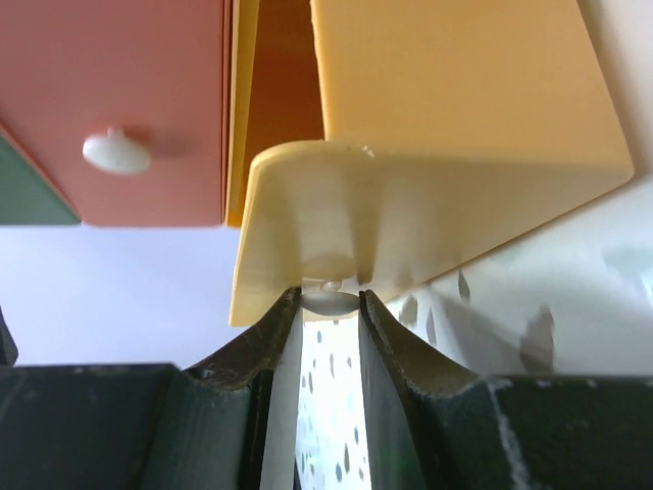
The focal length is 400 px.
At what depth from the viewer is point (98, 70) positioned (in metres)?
0.106

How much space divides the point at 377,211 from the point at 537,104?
0.106 ft

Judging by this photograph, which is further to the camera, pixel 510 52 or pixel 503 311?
pixel 503 311

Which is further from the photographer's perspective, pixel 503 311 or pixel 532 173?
pixel 503 311

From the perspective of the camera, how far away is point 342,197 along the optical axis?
70 millimetres

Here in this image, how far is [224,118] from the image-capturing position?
0.431 ft

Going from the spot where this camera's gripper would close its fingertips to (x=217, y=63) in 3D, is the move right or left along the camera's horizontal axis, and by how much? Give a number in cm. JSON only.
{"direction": "left", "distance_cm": 3.0}

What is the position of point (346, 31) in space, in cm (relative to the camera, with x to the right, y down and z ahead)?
(0.2, -3.2, 5.8)

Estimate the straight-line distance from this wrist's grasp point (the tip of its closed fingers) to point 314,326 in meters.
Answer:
0.204

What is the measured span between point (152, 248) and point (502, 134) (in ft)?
2.038

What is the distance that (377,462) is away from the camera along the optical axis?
0.296 feet

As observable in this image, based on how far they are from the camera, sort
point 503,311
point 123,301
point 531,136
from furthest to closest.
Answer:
point 123,301 → point 503,311 → point 531,136

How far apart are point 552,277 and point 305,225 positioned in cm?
6.2

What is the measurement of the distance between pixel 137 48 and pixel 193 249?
1.800 ft

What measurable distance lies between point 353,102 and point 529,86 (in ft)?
0.102

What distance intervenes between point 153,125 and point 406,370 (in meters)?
0.111

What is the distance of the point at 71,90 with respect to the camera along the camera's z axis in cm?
11.2

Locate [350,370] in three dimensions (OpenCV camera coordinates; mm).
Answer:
(10, 74, 251)

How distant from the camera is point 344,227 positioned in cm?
8.5

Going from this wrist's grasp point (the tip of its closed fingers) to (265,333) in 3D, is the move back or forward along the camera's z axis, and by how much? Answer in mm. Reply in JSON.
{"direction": "back", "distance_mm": 50}

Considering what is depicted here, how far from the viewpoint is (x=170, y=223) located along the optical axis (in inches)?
8.62

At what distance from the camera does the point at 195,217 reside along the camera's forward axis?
21.5 centimetres

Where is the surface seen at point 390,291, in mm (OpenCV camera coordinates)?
(23, 16, 164)

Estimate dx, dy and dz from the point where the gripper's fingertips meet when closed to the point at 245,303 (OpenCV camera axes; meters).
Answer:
(-0.036, 0.004, 0.018)

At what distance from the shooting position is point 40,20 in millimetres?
91

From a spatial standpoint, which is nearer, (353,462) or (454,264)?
(454,264)

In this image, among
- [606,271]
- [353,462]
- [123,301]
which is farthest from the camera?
[123,301]
